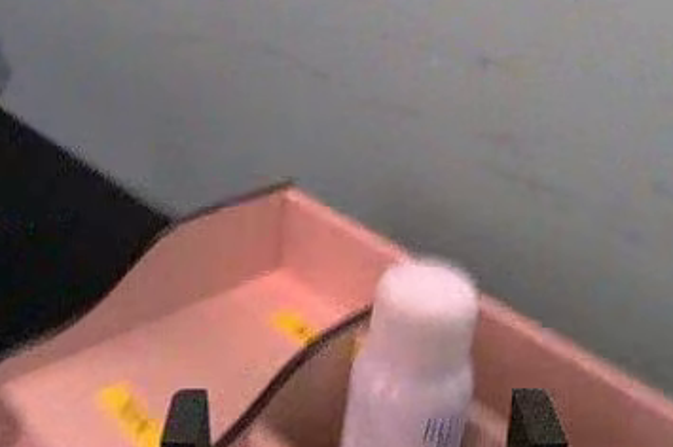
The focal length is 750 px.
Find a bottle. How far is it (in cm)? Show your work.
Position in the image: (406, 387)
Endpoints: (347, 389), (471, 406)
Size in pixels = sqrt((471 - 347)**2 + (406 - 389)**2) = 125 px
True size ~ 4.4 cm
Depth = focal length * true size / size in pixels = 750 * 4.4 / 125 = 26.4 cm
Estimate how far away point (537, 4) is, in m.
0.379
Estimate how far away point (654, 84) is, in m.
0.350
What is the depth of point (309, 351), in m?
0.317
